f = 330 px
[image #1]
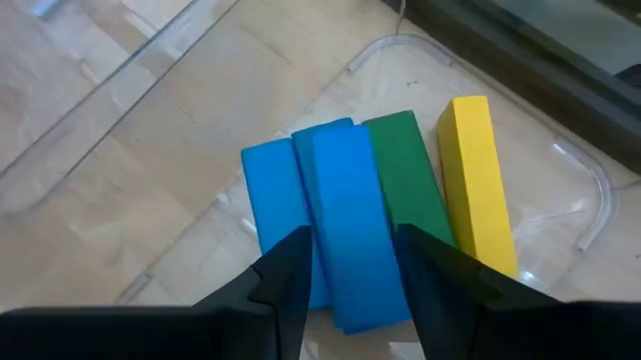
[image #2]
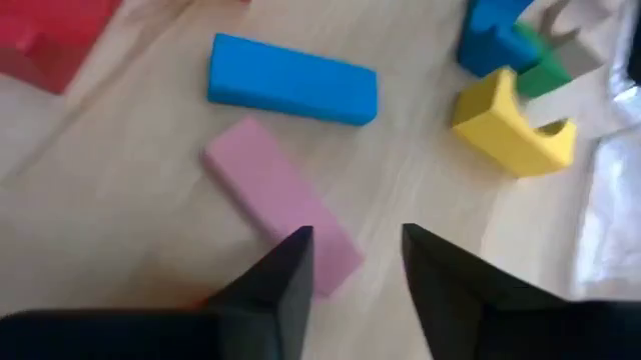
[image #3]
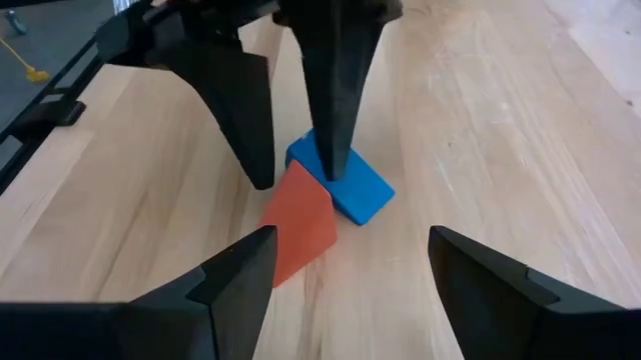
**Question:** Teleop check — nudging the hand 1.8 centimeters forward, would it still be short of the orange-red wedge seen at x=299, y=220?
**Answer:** yes

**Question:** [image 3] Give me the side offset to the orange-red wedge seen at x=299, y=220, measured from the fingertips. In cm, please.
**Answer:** left 2 centimeters

